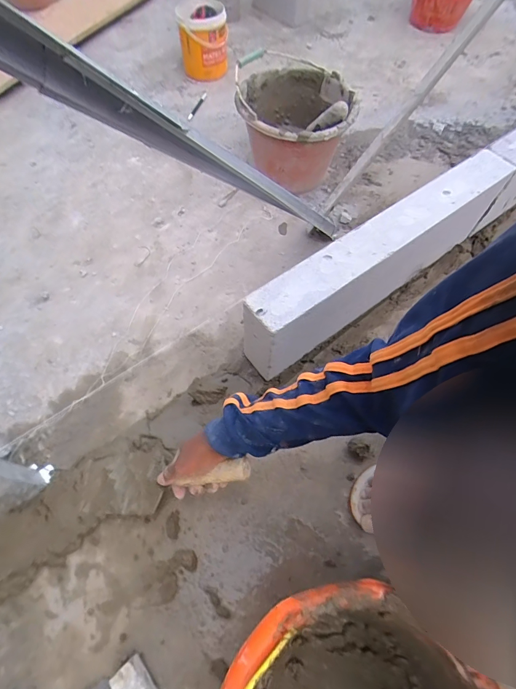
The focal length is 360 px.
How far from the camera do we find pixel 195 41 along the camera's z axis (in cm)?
111.5

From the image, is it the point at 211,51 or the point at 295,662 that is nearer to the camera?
the point at 295,662

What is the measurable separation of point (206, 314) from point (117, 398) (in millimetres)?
248

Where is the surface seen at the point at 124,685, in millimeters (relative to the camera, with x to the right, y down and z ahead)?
(-173, 439, 476)

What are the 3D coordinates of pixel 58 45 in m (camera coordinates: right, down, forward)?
(-0.138, -0.207, 0.245)

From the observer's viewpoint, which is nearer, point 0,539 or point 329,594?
point 329,594

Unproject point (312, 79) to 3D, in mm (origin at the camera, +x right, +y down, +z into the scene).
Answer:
(136, -665, 898)

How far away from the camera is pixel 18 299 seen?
794mm

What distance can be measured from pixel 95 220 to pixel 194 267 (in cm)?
30.3

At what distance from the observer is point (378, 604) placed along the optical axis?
395mm

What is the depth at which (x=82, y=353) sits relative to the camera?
73.7cm

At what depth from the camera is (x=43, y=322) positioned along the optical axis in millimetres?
769

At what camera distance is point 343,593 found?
0.398 meters

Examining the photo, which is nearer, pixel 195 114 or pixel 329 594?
pixel 329 594

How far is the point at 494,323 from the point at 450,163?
1.102m

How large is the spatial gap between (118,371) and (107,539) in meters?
0.295

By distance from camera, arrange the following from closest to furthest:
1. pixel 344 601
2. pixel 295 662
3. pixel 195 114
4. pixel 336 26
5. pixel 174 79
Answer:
pixel 344 601 → pixel 295 662 → pixel 195 114 → pixel 174 79 → pixel 336 26

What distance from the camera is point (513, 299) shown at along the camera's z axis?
0.606 ft

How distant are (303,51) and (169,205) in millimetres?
1050

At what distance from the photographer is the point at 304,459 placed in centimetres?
65.2

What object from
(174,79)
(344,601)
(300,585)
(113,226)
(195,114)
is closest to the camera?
(344,601)

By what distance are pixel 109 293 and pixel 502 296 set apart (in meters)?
0.776

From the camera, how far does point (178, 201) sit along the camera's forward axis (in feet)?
3.090
